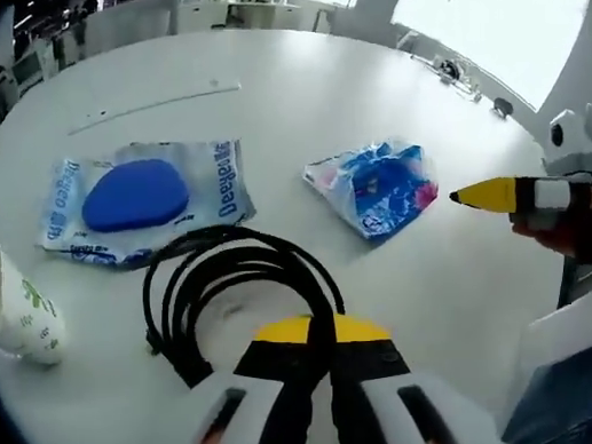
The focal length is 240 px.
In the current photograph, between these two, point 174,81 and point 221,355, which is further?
point 174,81

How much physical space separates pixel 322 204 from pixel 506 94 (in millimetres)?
2173

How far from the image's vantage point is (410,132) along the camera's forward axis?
355 mm

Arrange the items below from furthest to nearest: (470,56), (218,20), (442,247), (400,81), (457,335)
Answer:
(218,20) > (470,56) > (400,81) > (442,247) > (457,335)

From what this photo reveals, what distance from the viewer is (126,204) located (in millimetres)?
172

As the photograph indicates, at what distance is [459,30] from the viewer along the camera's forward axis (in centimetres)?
125.5

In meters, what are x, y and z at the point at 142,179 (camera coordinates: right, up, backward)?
(-0.143, 0.037, -0.188)

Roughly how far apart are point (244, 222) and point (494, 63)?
2.345m

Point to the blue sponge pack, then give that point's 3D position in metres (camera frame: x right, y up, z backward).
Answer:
(143, 192), at (-0.135, 0.024, -0.181)

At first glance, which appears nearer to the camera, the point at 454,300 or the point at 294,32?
the point at 454,300

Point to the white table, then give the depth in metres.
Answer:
(292, 98), 0.345 metres

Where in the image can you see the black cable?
(235, 287)

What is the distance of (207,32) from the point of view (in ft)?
2.015

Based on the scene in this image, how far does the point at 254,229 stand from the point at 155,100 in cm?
28.6

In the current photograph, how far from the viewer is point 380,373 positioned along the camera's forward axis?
6.6 cm

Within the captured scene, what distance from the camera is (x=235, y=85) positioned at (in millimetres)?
348

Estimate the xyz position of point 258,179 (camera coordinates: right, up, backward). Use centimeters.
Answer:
(-3.7, 4.1, -22.9)

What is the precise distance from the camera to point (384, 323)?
6.39 inches

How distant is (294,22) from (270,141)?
3375mm

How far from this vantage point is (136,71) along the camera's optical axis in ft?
1.201
